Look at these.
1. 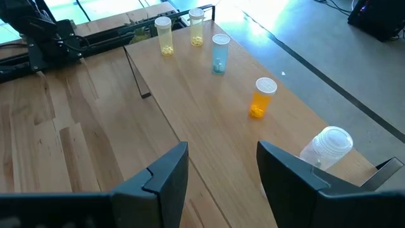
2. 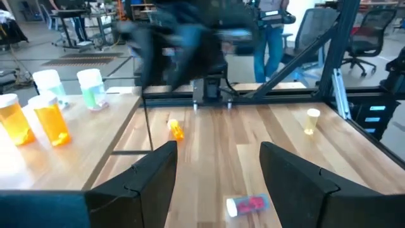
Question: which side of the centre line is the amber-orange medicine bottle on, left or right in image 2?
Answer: left

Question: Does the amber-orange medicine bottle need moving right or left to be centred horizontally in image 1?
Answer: left

